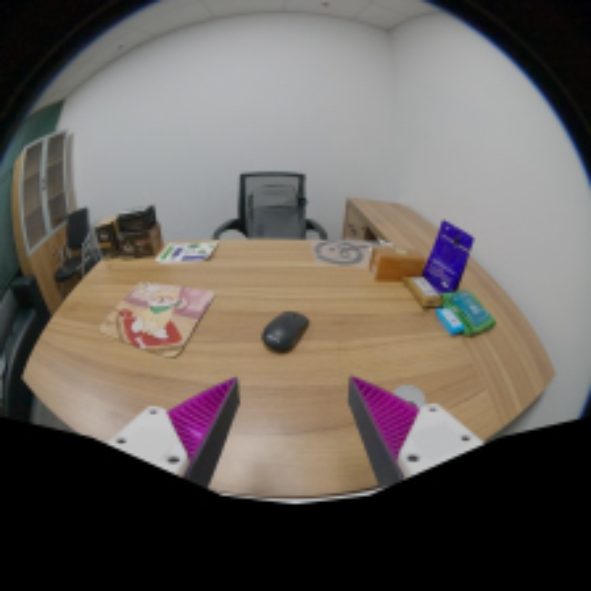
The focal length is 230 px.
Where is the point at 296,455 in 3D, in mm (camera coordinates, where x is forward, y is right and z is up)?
(258, 1, -219)

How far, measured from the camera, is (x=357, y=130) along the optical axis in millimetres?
1442

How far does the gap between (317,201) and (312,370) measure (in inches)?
66.35

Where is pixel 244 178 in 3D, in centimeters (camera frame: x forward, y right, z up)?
(132.0, -33.1, 74.4)

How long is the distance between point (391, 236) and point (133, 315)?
96.8 centimetres

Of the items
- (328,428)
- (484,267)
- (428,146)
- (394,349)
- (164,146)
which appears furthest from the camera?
(164,146)

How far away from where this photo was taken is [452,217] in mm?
1014

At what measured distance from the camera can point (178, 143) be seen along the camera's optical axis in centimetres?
137.9

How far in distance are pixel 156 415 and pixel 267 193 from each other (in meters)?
1.36

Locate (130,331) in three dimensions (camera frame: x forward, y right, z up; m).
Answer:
(0.404, -0.361, -0.080)

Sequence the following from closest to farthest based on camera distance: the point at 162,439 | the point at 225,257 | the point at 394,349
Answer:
the point at 162,439
the point at 394,349
the point at 225,257

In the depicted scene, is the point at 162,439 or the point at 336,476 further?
the point at 336,476

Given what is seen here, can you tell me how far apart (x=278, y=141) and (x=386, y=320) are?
1618 mm

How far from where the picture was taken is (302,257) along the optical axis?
700mm

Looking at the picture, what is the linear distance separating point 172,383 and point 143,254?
1.781 ft

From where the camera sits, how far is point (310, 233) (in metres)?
1.88

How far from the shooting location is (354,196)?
178.1 cm

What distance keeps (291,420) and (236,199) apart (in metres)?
1.79

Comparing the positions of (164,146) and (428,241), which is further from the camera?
(164,146)

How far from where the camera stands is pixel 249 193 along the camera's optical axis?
1347mm

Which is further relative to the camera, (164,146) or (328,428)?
(164,146)

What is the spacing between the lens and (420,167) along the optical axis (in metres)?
1.22

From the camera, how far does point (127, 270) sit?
0.60 m
